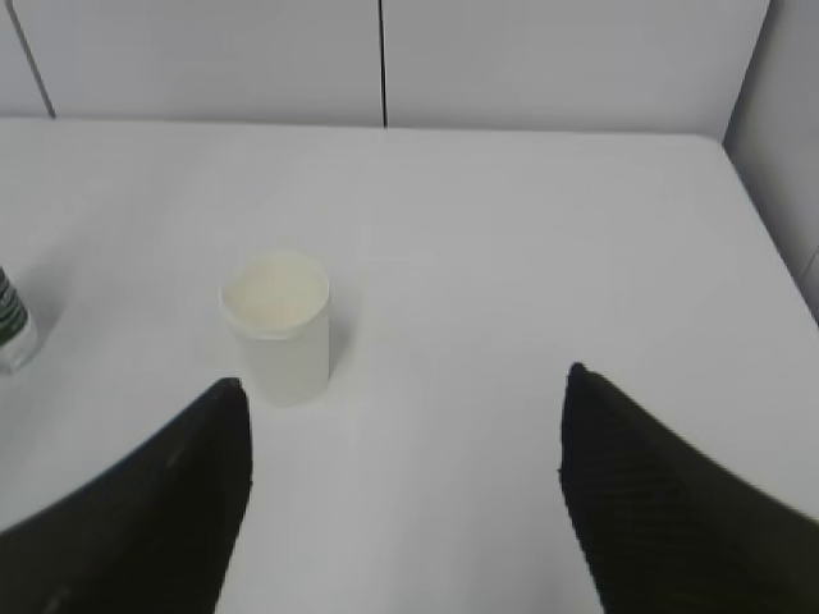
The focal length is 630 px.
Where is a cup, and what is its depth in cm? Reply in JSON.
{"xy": [274, 303], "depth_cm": 44.7}
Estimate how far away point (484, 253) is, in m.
0.559
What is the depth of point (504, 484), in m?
0.402
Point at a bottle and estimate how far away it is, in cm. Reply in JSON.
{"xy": [18, 331], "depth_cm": 46.1}
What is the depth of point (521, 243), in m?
0.569
